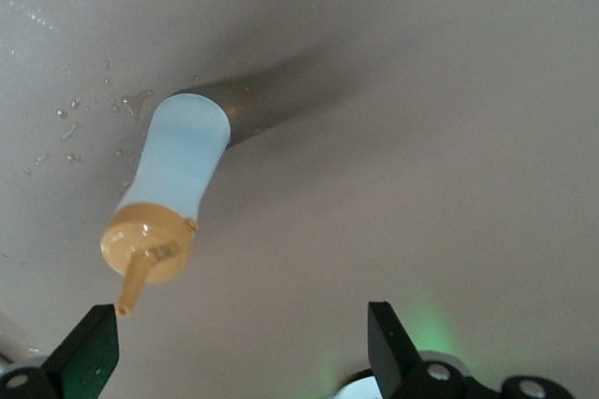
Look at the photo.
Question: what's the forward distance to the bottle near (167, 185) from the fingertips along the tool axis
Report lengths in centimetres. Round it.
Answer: 12

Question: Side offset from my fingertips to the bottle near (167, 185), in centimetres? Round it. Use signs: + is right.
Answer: -6

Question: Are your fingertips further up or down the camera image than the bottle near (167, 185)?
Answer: down

